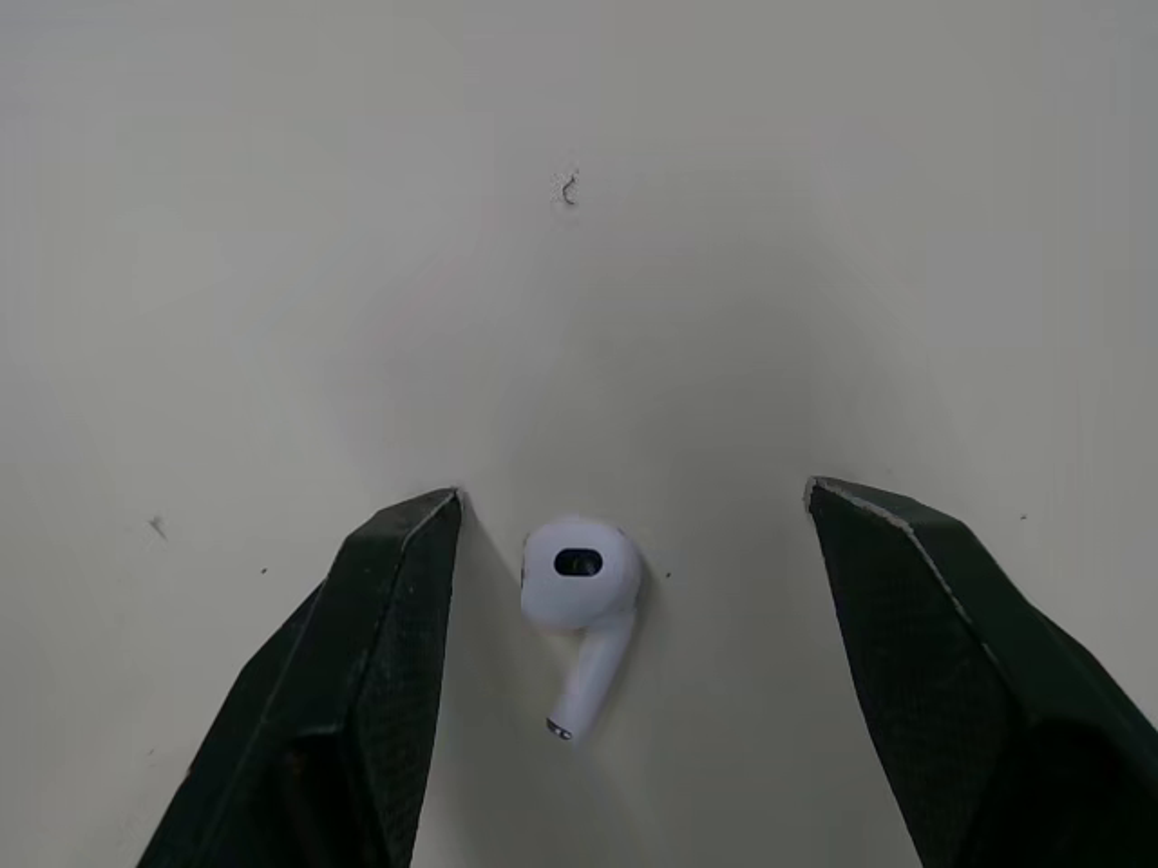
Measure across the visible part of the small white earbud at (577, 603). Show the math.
Real span ≈ 3.2 cm
Endpoints: (559, 734), (589, 519)
Apparent span = √((589 - 559)² + (734 - 519)²) = 217 px
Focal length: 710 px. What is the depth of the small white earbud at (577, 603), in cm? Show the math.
Distance = focal length × real span / apparent span = 710 × 3.2 / 217 = 10.5 cm
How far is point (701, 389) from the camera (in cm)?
11.1
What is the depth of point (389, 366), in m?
0.108
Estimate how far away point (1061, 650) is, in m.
0.062
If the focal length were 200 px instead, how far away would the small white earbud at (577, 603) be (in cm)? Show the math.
Distance = focal length × real span / apparent span = 200 × 3.2 / 217 = 2.9 cm
